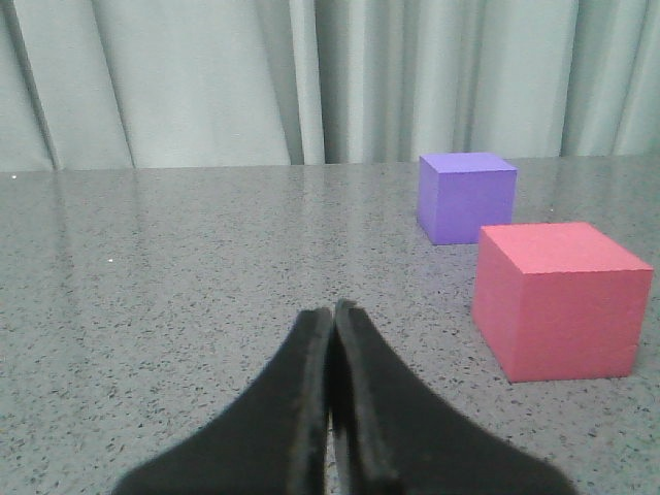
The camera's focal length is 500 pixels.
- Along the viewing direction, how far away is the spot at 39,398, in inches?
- 9.5 inches
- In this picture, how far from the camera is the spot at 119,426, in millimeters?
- 223 millimeters
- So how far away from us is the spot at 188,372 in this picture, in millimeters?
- 257 millimeters
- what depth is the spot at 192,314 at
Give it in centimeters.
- 31.0 centimeters
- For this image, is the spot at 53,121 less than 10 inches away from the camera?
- no
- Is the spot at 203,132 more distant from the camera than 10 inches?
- yes
